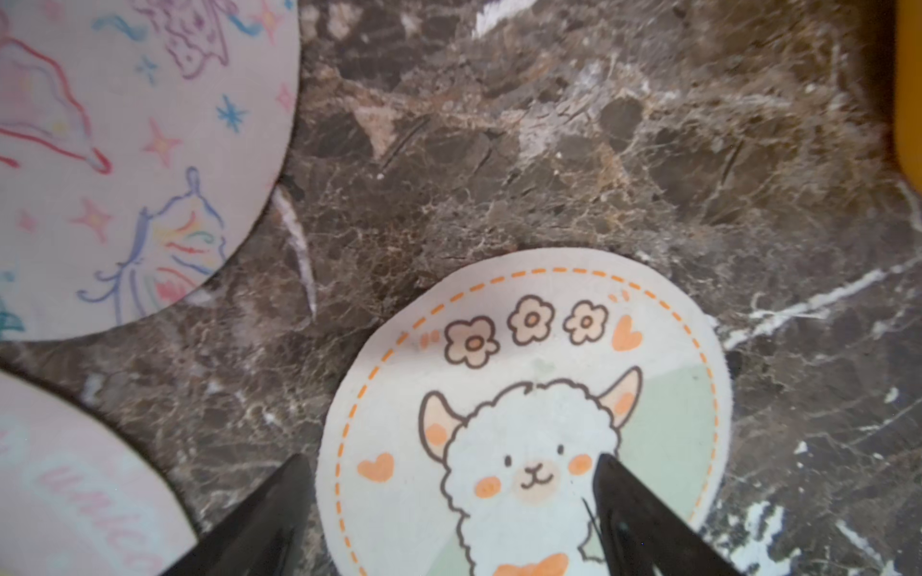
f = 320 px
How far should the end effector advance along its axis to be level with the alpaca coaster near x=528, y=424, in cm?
3.1 centimeters

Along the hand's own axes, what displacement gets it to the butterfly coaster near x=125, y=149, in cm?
left: 9.4 centimeters, up: 7.9 centimeters, forward: 3.7 centimeters

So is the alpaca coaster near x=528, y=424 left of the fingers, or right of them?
right

